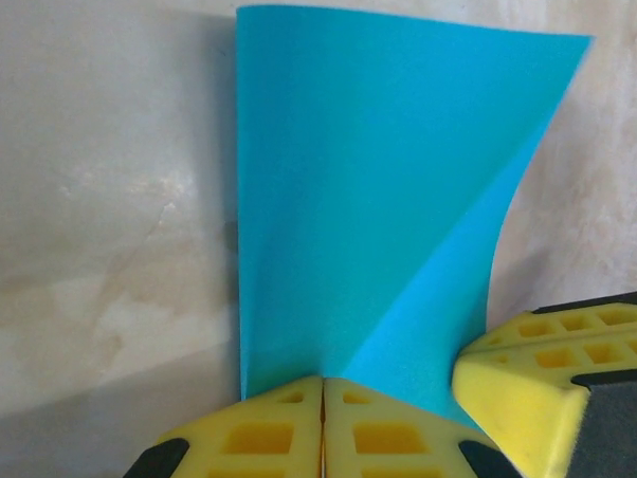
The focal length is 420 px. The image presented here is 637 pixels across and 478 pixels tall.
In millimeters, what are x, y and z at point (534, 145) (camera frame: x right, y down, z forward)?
(78, -34, 149)

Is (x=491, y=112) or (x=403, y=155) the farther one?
(x=491, y=112)

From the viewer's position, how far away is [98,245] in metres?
0.060

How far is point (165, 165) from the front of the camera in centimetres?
6.5

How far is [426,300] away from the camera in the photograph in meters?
0.119

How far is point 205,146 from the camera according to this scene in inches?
2.69

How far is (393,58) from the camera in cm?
8.5

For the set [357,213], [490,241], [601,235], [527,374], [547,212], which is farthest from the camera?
[601,235]

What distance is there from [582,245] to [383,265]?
0.508ft

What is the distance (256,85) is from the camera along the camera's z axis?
0.226 ft

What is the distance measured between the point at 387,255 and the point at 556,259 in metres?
0.120

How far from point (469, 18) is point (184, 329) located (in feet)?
0.347

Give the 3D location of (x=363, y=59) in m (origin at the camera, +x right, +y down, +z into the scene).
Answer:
(0.009, -0.035, 0.080)

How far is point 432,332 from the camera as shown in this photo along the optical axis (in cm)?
12.4

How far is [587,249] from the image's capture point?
0.211m

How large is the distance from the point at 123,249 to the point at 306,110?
39 mm

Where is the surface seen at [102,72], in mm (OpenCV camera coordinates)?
(-30, -23, 57)

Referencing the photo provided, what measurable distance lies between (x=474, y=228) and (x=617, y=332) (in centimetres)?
5.0

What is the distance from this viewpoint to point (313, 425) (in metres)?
0.069

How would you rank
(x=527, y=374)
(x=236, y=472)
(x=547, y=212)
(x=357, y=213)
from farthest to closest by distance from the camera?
(x=547, y=212), (x=527, y=374), (x=357, y=213), (x=236, y=472)

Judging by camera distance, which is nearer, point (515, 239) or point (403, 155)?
point (403, 155)

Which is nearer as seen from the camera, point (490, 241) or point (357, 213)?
point (357, 213)

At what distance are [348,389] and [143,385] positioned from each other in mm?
39
